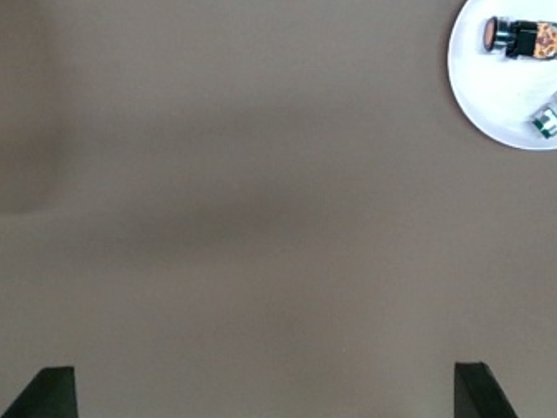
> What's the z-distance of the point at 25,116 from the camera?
About 67.7 cm.
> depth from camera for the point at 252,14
About 62.0 cm.
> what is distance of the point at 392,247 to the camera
About 68.5 cm.
